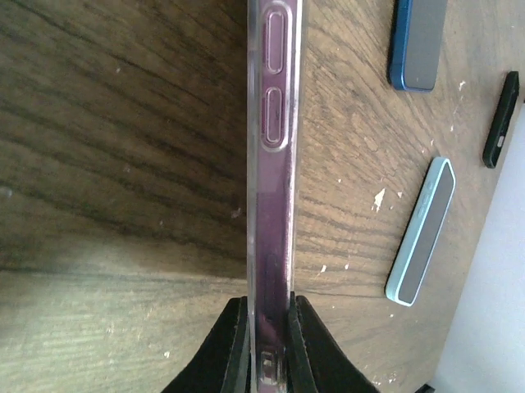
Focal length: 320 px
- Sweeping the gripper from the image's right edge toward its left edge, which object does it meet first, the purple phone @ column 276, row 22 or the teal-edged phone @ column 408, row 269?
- the teal-edged phone
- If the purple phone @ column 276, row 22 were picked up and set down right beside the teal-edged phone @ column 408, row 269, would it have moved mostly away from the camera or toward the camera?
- away from the camera
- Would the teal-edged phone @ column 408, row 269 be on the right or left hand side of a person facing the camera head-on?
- left
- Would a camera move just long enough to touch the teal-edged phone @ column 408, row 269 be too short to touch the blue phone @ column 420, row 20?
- no
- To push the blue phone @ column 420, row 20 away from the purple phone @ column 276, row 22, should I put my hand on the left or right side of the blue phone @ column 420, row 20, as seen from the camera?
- left
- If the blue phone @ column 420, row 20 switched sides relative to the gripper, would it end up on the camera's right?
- no
